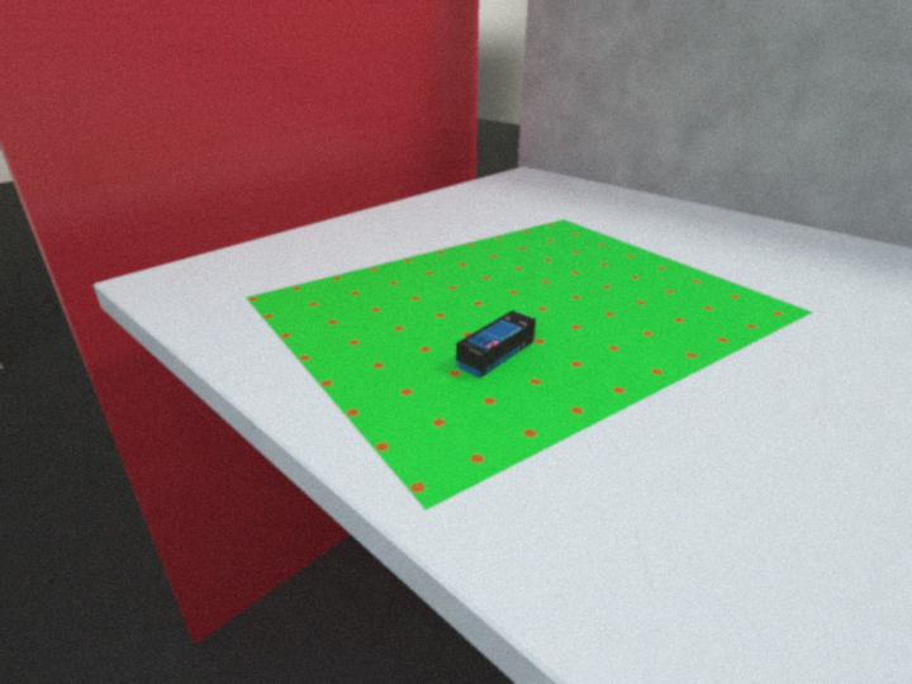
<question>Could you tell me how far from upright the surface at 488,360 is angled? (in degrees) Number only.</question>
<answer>0</answer>
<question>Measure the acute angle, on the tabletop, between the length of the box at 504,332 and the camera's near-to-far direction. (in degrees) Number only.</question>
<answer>41</answer>
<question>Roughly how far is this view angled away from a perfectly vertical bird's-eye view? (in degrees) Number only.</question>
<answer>60</answer>
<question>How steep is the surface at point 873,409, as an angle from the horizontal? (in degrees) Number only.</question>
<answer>0</answer>
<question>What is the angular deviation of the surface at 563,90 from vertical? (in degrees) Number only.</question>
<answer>0</answer>
